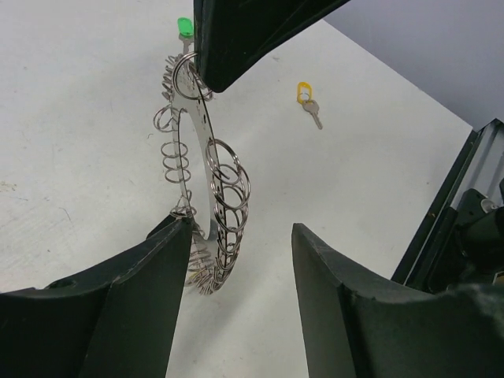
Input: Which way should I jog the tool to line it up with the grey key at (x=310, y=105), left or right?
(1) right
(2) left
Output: (1) right
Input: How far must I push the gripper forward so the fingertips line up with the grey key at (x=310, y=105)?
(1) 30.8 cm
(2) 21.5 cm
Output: (1) 30.8 cm
